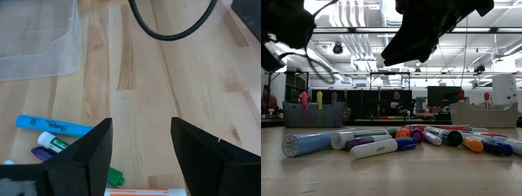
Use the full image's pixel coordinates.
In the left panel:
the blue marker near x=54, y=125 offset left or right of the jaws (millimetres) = 111 to the left
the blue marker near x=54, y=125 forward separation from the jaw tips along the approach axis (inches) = 4.4
